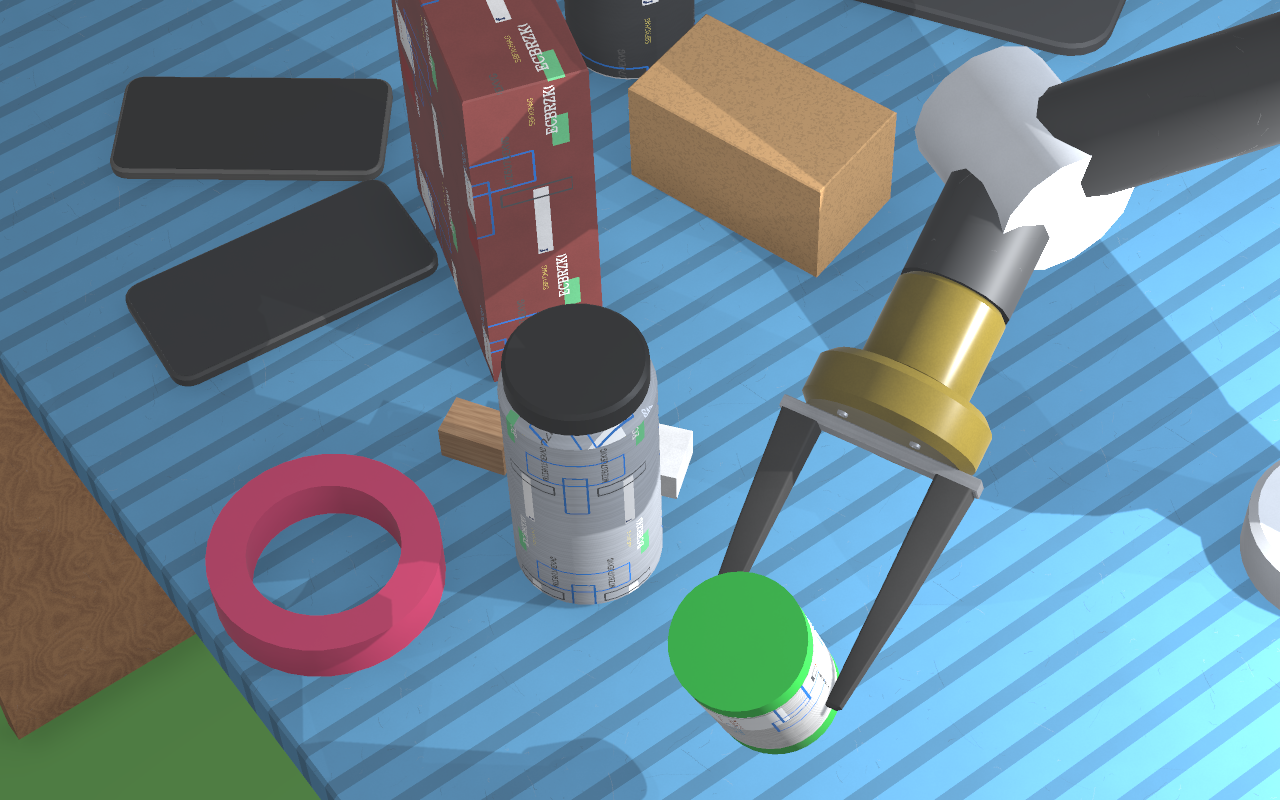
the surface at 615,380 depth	1.16 meters
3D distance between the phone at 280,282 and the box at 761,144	0.27 meters
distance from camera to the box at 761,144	1.36 meters
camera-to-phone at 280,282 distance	1.39 meters
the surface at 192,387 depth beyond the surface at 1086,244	0.21 meters
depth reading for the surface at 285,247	1.40 meters
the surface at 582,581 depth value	1.25 meters
